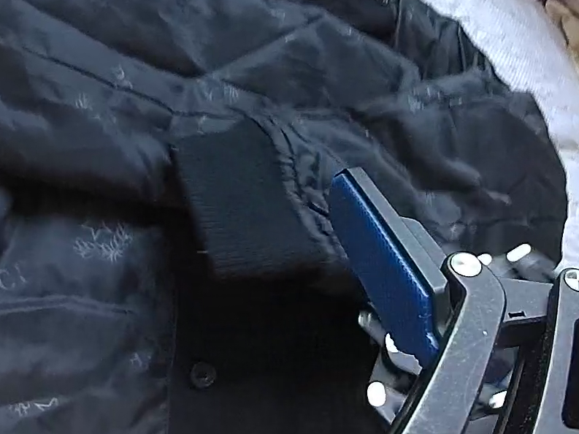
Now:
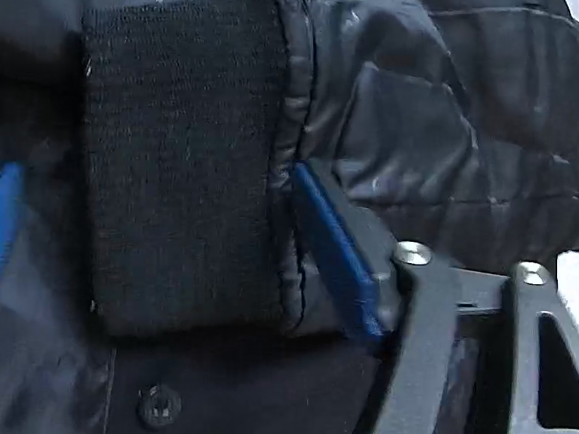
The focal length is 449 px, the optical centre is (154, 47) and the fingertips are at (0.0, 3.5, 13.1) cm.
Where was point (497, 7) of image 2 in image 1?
[418, 111]
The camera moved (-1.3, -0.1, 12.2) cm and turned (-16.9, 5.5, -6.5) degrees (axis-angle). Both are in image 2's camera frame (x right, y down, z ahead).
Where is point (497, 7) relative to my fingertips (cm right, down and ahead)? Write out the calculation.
In image 1: (418, 111)
Lens distortion: too large to triangulate
Depth ~ 14.3 cm
Right of the camera ~ 14.0 cm
Down from the camera ~ -1.6 cm
From the fingertips = (right, down, depth) - fingertips = (14.0, -1.6, 14.3) - (0.0, 3.5, 13.1) = (14.0, -5.1, 1.2) cm
Between the fingers? no
